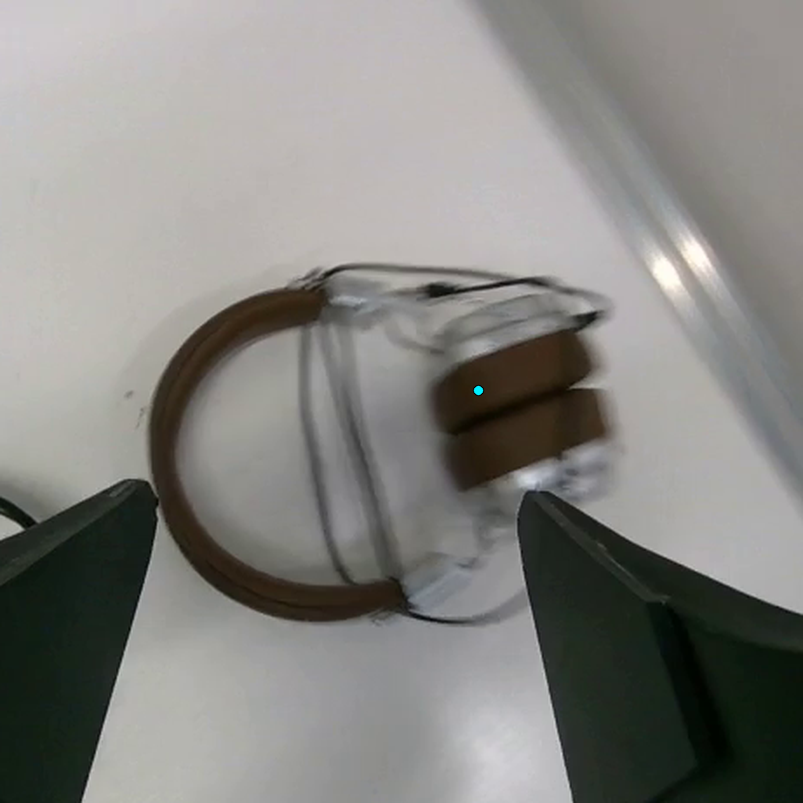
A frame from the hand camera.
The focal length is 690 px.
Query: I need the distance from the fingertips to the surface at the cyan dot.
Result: around 14.9 cm
